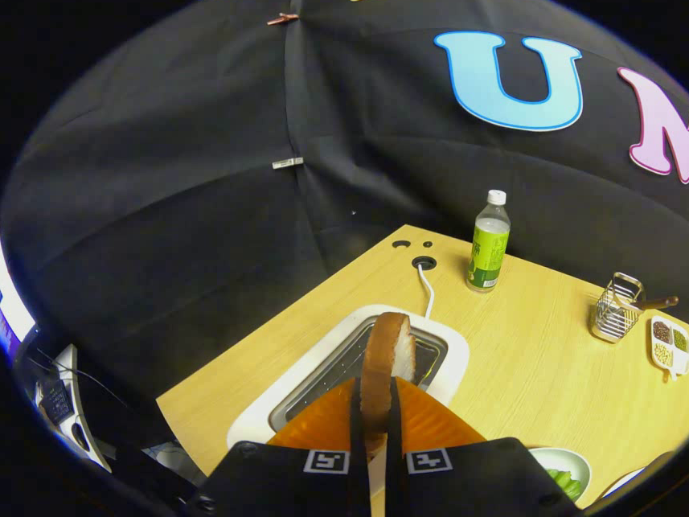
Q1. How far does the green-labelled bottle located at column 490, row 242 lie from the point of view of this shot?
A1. ~392 millimetres

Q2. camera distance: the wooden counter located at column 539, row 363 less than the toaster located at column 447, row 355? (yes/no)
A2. No

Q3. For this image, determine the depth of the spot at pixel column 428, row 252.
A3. ~604 millimetres

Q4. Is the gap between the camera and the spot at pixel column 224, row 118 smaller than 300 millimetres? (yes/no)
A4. No

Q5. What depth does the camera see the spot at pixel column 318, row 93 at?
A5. ~638 millimetres

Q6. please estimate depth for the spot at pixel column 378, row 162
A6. ~709 millimetres

